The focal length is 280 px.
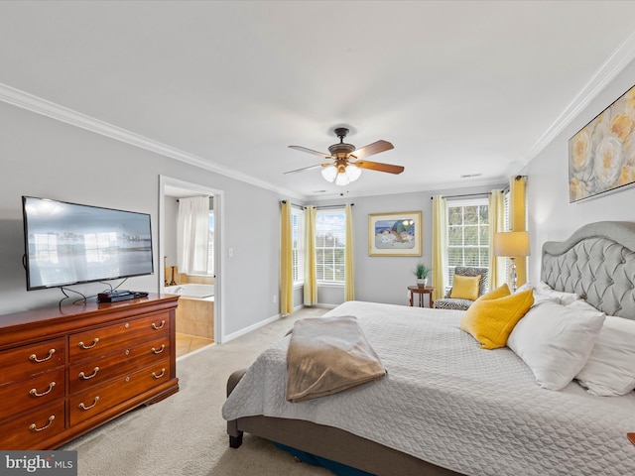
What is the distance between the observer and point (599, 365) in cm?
140

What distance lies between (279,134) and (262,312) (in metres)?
3.16

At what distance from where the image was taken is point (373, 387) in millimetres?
1562

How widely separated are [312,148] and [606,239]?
2.59m

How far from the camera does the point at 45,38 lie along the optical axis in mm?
1521

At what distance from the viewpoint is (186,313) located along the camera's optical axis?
435 centimetres

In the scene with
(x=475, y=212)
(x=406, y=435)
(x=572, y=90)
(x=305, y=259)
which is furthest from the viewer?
(x=305, y=259)

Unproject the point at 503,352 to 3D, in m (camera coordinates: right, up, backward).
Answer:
(1.22, -0.75, -1.85)

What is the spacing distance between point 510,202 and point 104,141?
16.0 ft

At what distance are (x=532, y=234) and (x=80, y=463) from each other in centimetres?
467

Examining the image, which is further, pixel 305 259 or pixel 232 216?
pixel 305 259

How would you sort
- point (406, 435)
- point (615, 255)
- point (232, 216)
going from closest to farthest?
point (406, 435) < point (615, 255) < point (232, 216)

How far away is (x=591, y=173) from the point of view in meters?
2.02

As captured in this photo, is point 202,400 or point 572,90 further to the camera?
point 202,400

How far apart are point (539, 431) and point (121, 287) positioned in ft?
11.0

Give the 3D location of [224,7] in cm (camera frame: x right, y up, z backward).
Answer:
(-44, 108, -133)

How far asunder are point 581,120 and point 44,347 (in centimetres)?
417

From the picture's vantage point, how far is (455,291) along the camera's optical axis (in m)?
4.45

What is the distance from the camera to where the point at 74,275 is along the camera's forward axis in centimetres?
219

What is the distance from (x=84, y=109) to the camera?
7.64 feet

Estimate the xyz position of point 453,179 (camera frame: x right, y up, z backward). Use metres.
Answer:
(2.33, 0.99, -4.82)

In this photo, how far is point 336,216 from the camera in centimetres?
613

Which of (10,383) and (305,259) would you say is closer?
(10,383)
